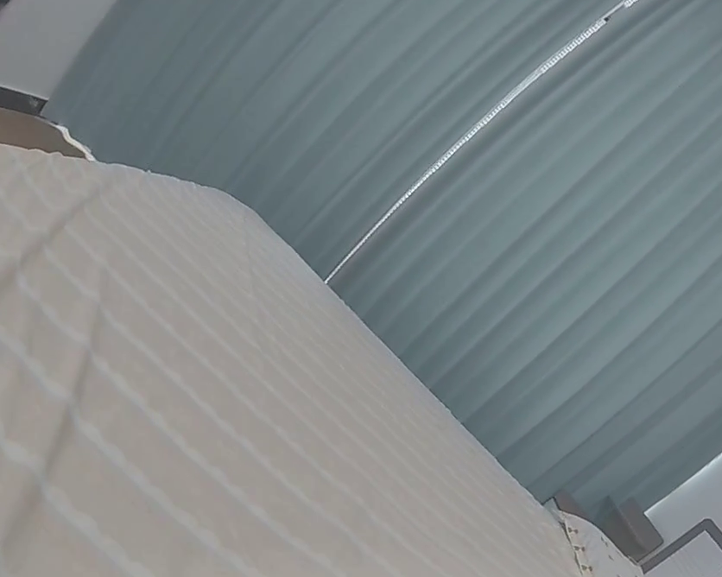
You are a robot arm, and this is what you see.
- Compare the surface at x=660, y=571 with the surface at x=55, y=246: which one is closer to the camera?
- The surface at x=55, y=246.
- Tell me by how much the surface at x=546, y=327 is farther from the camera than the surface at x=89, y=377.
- About 1230 mm.
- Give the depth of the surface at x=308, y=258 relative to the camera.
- About 1790 mm.
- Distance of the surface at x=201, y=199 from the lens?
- About 1165 mm.
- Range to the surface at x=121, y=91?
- About 1914 mm.
